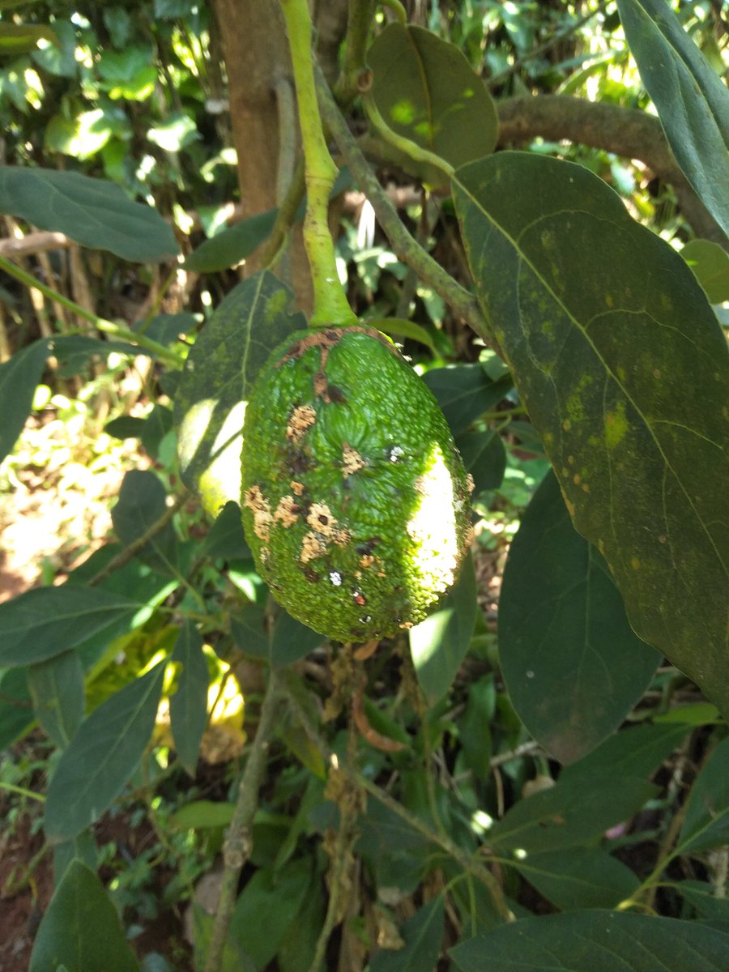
> Need depth of the large glossy leaf seen at column 567, row 633 from the camera. Answer in cm. Return JSON.
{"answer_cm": 37.0}
